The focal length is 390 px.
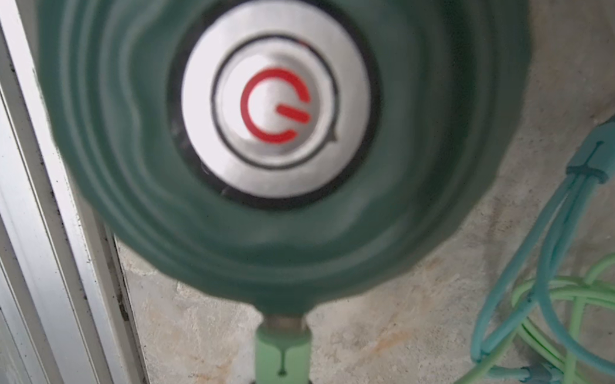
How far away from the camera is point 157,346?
21.8 cm

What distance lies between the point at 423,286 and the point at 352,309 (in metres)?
0.04

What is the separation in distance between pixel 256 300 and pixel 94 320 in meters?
0.18

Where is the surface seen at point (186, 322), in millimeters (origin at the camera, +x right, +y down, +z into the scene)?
(-66, 66, 212)

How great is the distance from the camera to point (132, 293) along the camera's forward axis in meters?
0.20

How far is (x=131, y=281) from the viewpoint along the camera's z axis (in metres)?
0.20

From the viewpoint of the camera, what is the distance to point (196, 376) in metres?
0.23

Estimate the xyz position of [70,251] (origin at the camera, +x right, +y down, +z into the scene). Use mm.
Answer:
(-123, 29, 196)

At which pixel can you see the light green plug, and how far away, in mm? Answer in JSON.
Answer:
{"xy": [281, 357], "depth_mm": 81}

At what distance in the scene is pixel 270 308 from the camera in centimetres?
7.4

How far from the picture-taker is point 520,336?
21.2 cm

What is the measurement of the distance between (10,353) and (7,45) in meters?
0.16

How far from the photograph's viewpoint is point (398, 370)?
0.23 meters

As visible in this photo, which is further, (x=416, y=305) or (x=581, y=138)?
(x=416, y=305)

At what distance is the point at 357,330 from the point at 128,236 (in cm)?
17.2

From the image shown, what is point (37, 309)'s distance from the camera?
0.664ft

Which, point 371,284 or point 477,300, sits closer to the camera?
point 371,284
